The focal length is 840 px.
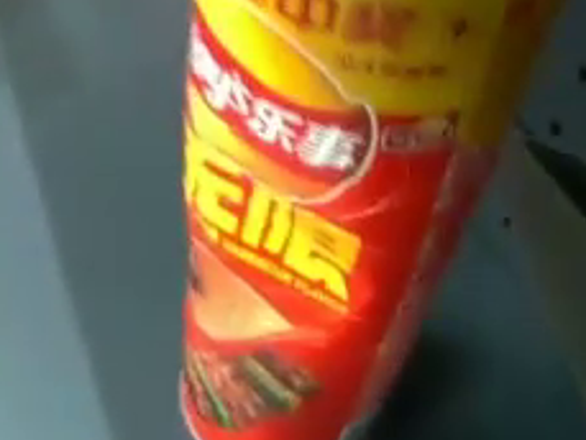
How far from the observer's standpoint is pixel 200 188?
0.198 meters

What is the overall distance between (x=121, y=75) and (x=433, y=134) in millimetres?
265

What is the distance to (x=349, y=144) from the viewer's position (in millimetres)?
158

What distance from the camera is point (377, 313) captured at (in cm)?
20.0

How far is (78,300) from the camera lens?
0.318m

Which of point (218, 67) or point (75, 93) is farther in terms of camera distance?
point (75, 93)

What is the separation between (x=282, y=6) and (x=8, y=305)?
215 mm

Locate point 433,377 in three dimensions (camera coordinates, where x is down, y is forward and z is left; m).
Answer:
(0.056, 0.319, -0.048)

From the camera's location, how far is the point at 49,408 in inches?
11.44

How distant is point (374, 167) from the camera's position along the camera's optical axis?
16.2cm

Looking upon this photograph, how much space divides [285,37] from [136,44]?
0.281 m

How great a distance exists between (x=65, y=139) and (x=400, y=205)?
0.233 m

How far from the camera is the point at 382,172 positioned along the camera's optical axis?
0.163 meters

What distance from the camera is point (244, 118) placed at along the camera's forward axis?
0.544 feet

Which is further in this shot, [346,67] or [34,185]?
[34,185]

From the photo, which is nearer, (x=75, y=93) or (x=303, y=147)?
(x=303, y=147)

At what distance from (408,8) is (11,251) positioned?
238 millimetres

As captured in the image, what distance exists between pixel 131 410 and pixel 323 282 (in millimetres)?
130

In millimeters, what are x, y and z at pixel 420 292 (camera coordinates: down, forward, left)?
(17, 202, -28)

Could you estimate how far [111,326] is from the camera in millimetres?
314

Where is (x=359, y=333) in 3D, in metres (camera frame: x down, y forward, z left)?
(0.027, 0.206, -0.015)
